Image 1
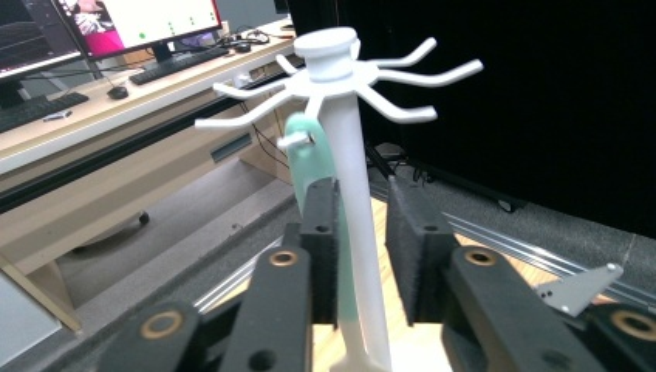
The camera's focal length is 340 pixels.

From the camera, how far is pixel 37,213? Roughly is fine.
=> About 1.1 meters
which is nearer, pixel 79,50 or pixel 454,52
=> Pixel 454,52
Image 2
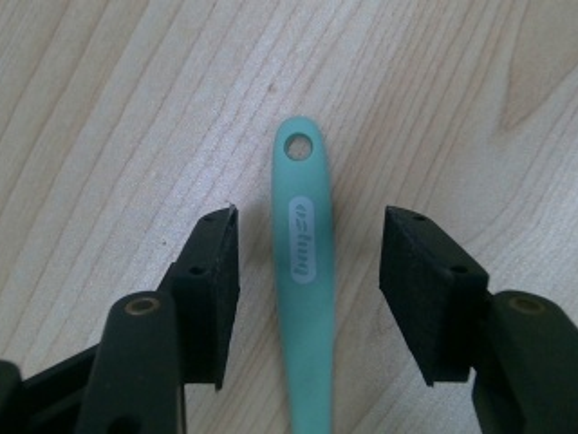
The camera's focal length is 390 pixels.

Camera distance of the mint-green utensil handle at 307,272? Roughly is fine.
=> About 0.1 meters
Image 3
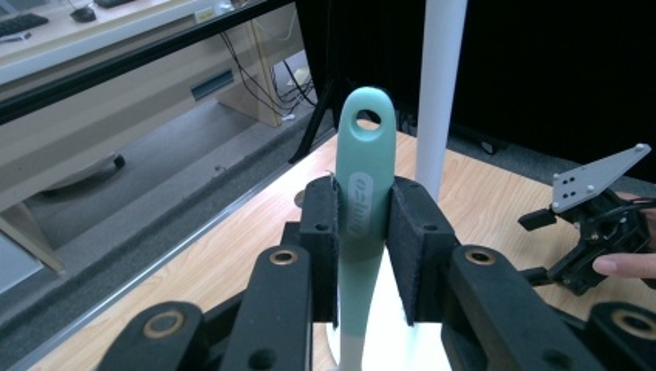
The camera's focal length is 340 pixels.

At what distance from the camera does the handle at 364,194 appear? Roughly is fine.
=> About 0.1 meters
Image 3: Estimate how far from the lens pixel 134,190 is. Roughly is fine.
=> About 1.6 meters
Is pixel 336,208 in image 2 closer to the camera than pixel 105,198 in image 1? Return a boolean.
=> True
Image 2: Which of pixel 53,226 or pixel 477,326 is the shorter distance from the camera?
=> Pixel 477,326
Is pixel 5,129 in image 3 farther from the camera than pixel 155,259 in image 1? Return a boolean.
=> False
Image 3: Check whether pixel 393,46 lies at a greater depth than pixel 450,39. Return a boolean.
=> True
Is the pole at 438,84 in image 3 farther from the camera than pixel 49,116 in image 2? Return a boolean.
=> True
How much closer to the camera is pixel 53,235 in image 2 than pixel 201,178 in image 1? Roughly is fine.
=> 2.0 meters
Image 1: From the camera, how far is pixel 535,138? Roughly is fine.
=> About 1.1 meters
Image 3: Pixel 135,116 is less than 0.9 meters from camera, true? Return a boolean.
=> False
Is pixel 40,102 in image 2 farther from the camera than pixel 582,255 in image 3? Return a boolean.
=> False
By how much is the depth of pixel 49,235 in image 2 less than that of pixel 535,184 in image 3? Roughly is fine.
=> 0.4 meters
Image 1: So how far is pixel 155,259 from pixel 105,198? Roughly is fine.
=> About 0.5 meters
